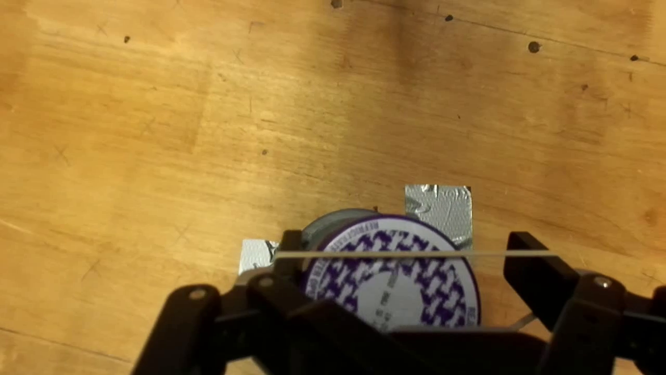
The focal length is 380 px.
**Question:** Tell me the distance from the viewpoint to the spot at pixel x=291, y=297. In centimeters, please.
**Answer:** 10.2 cm.

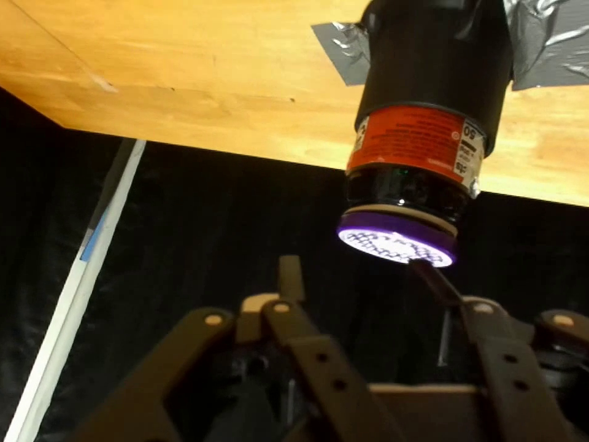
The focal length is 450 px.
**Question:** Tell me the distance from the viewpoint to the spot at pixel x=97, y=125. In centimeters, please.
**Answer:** 64.6 cm.

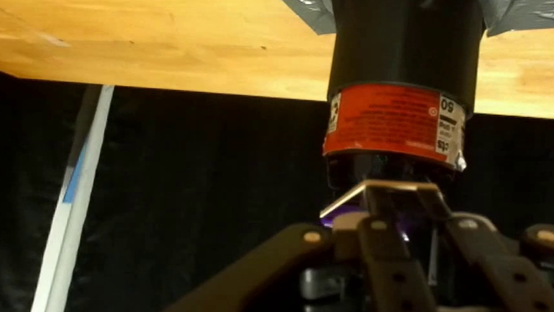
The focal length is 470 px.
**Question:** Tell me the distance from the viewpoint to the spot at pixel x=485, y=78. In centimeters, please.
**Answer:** 37.2 cm.

